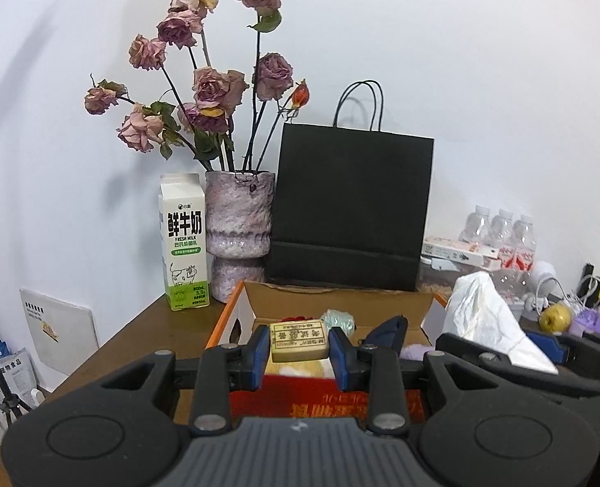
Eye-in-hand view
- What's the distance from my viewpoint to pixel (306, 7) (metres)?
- Roughly 0.499 m.
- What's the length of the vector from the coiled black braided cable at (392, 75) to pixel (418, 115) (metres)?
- I'd need a view that shows the coiled black braided cable, and this one doesn't.
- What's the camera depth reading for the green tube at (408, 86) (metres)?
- I can't find the green tube in this picture.
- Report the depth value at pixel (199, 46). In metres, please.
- Depth: 0.539 m.
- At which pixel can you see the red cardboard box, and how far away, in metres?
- (322, 399), 0.260 m
